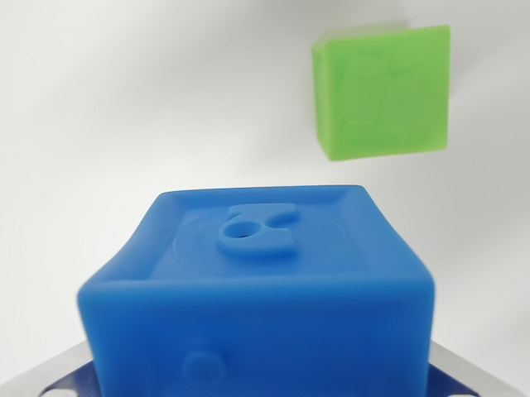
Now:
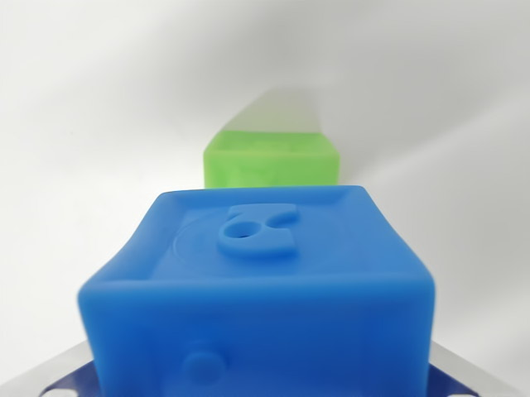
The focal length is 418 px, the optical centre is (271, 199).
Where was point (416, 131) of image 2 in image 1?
[496, 21]
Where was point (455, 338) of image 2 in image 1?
out of view
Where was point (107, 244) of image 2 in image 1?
[216, 170]
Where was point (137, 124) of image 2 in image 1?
[237, 50]
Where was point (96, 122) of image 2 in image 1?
[199, 54]
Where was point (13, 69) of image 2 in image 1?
[123, 12]
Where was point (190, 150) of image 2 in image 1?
[286, 69]
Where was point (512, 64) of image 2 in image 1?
out of view
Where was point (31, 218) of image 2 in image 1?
[147, 154]
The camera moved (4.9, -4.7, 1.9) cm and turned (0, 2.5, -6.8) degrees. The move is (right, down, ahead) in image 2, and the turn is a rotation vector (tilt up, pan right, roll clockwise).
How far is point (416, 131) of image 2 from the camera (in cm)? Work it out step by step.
Same point in image 1: (496, 21)
Lens distortion: small
Corrected for the turn = (496, 21) rotated by (0, -2.5, 6.8) degrees = (492, 51)
Parallax in y = 51 - 131 = -80 px
Pixels from centre = 51 - 199 = -148 px
Depth = (focal length * move down - pixels from centre * move ahead) / parallax = (418 * (-4.7) - (-148) * 1.9) / (-80) = (-1964.6 - (-281.2)) / (-80) = -1683.4 / (-80) = 21.0 cm
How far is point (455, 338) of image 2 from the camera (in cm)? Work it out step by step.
Same point in image 1: out of view, so can't triangulate
Depth ~ 24.9 cm
